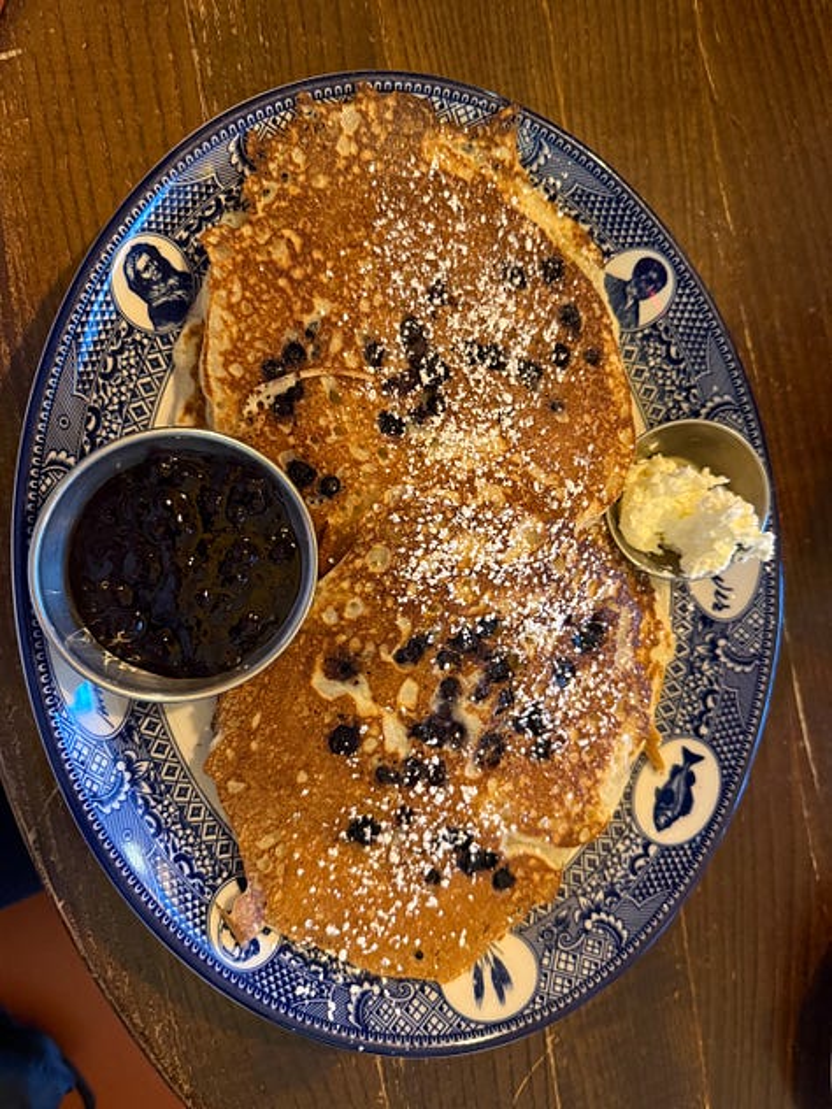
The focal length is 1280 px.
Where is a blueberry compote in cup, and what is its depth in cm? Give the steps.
Position in the image: (172, 565)
Edges: (35, 604), (309, 523)
Span in pixels = √((309 − 35)² + (604 − 523)²) = 286 px
Real span ≈ 8.5 cm
Distance from the camera = focal length × real span / span in pixels = 1280 × 8.5 / 286 = 38.0 cm
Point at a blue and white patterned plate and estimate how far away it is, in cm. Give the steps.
Position in the image: (169, 748)
Edges: (253, 102), (499, 1043)
Span in pixels = √((499 − 253)² + (1043 − 102)²) = 973 px
Real span ≈ 31.9 cm
Distance from the camera = focal length × real span / span in pixels = 1280 × 31.9 / 973 = 42.0 cm
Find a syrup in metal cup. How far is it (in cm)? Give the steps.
Position in the image: (64, 530)
Edges: (39, 622), (295, 492)
Span in pixels = √((295 − 39)² + (622 − 492)²) = 287 px
Real span ≈ 8.5 cm
Distance from the camera = focal length × real span / span in pixels = 1280 × 8.5 / 287 = 37.9 cm
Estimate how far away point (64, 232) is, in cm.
40.4
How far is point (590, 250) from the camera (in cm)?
43.0
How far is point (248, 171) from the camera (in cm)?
40.7
